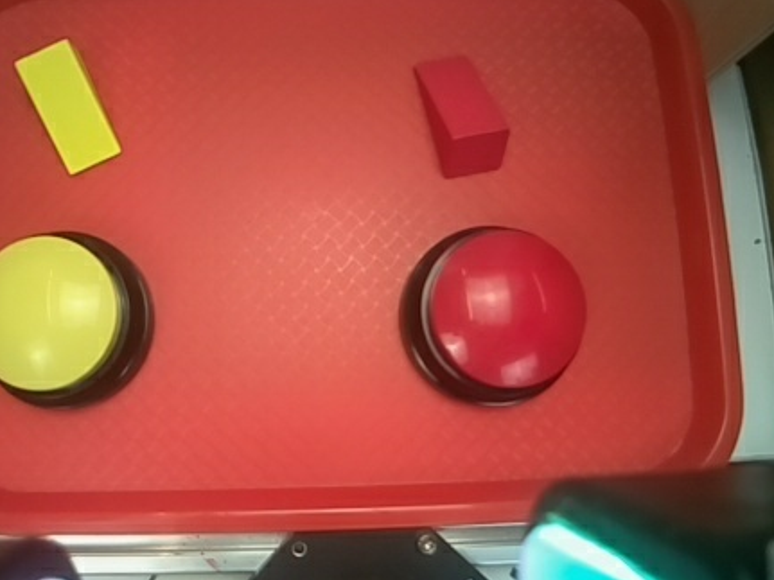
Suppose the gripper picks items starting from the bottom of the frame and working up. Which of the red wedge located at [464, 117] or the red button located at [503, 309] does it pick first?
the red button
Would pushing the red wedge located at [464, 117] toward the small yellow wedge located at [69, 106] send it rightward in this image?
no
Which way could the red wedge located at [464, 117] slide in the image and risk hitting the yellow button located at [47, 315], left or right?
left
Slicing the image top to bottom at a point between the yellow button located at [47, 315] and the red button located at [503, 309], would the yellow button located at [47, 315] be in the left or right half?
left
